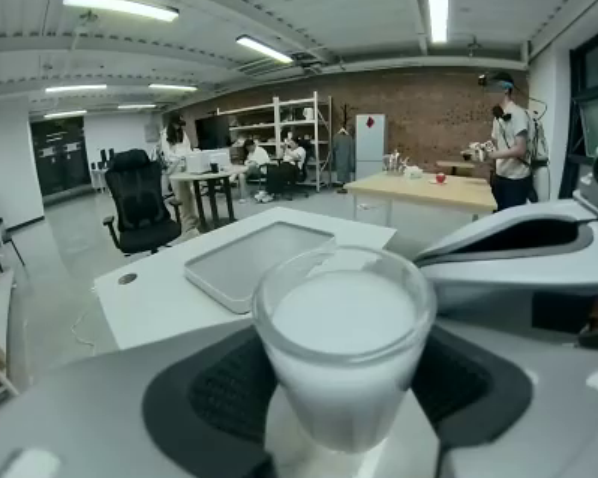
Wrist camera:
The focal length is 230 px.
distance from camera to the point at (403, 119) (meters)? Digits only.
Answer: 2.766
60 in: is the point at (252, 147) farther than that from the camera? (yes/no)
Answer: Yes
